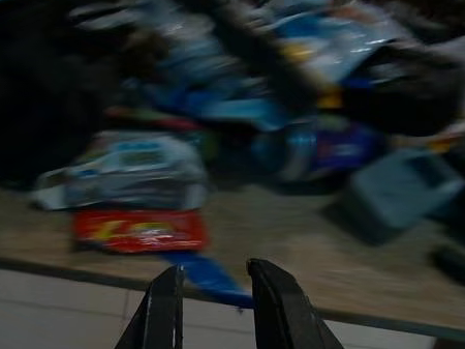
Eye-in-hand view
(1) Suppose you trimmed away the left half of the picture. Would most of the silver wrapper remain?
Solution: no
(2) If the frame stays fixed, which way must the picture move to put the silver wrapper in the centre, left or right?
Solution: right
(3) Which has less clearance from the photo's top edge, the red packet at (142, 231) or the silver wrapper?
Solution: the silver wrapper
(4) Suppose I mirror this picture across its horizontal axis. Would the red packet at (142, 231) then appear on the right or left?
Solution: left
